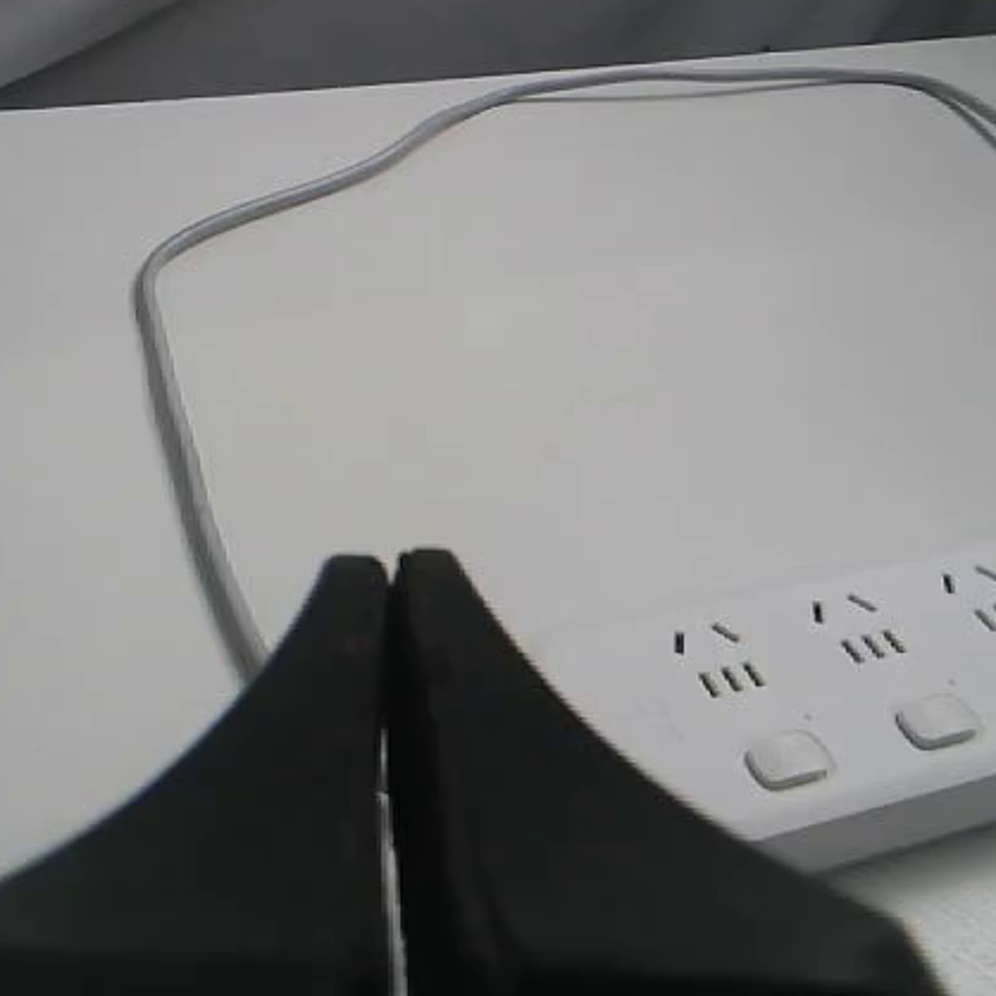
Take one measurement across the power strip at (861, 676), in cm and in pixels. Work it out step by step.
True size ≈ 7.1 cm
Opposite edges: (841, 578), (896, 847)
Apparent size = sqrt((896 - 841)^2 + (847 - 578)^2) = 275 px
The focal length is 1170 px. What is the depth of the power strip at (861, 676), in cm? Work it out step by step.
Depth = focal length * true size / apparent size = 1170 * 7.1 / 275 = 30.2 cm
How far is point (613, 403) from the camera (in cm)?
42.3
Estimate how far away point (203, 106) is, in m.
0.607
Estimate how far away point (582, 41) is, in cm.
82.8
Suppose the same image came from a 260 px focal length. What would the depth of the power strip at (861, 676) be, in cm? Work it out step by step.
Depth = focal length * true size / apparent size = 260 * 7.1 / 275 = 6.7 cm
